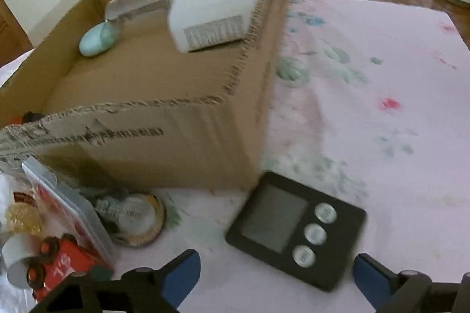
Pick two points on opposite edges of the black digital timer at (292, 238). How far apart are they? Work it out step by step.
Real size ~ 5.1 cm
Edges: (277, 270), (316, 190)
Size in pixels = sqrt((316 - 277)**2 + (270 - 190)**2) = 89 px
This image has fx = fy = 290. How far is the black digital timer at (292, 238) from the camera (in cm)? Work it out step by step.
Depth = focal length * real size / size in pixels = 290 * 5.1 / 89 = 16.6 cm
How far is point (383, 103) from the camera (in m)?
0.212
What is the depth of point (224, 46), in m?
0.231
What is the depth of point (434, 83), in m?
0.222
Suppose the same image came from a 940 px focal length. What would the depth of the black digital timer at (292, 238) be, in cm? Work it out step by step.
Depth = focal length * real size / size in pixels = 940 * 5.1 / 89 = 53.9 cm
